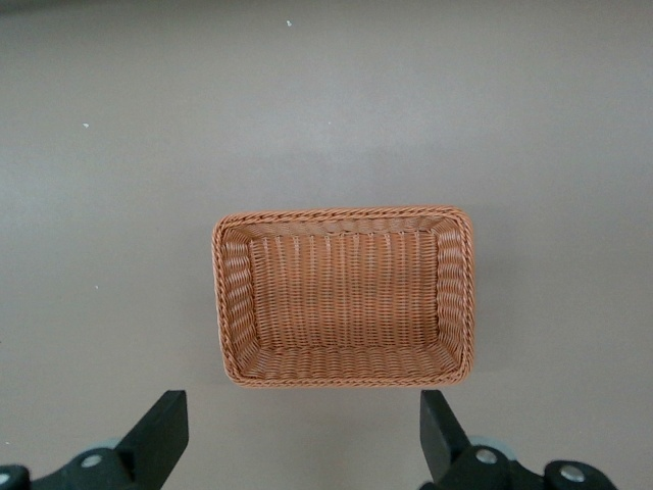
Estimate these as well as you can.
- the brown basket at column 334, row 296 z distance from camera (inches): 23
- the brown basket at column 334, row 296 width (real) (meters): 0.24
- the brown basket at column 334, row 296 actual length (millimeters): 336
